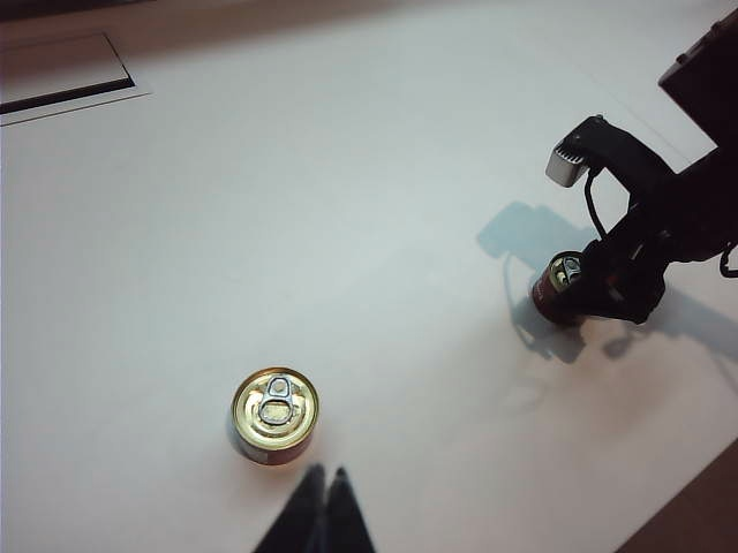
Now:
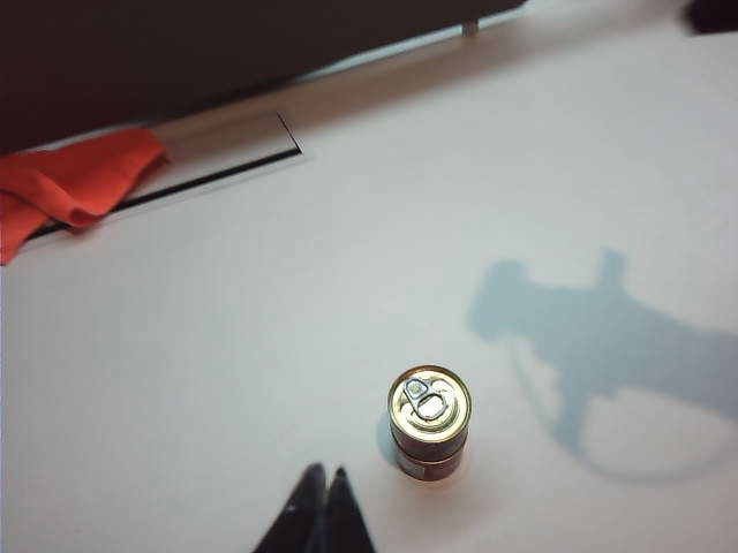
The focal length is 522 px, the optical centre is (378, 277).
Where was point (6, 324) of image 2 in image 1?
out of view
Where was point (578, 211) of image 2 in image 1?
[443, 182]
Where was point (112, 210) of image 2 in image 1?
out of view
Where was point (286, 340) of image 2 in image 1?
[107, 319]
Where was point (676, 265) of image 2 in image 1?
[530, 243]
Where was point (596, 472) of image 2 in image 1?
[448, 457]
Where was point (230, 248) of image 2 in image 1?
[34, 200]
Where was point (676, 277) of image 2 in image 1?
[530, 255]
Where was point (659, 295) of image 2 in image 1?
[513, 273]
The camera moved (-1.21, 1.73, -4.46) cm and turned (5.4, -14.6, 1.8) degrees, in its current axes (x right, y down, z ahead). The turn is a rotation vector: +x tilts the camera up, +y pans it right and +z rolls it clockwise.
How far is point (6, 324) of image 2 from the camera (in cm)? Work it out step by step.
Match in image 1: out of view, so can't triangulate
Depth ≈ 48.8 cm
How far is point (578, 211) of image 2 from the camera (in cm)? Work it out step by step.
Match in image 1: (443, 182)
Lens distortion: small
With the camera's turn undone = (443, 182) rotated by (-5.4, 14.6, -1.8) degrees = (581, 223)
Shift in y = 223 − 211 = 12 px
Pixels from centre = 223 − 277 = -54 px
Depth = (focal length × move down − pixels from centre × move ahead) / shift = (522 × 1.73 − (-54) × (-4.46)) / 12 = (903.06 − 240.84) / 12 = 662.22 / 12 = 55.2 cm
